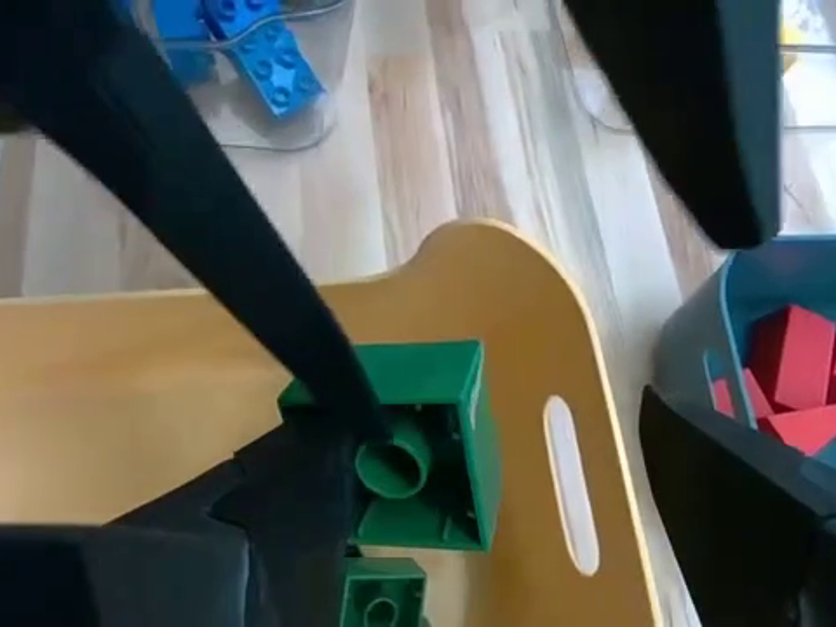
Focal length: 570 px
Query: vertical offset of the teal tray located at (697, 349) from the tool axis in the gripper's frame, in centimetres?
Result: down by 5.3 cm
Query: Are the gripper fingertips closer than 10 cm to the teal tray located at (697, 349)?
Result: no
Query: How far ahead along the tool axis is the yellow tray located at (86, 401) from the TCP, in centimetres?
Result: roughly 12.9 cm
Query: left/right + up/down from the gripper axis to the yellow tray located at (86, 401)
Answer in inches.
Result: left by 6.8 in and down by 2.7 in
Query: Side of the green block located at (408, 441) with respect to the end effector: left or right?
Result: left
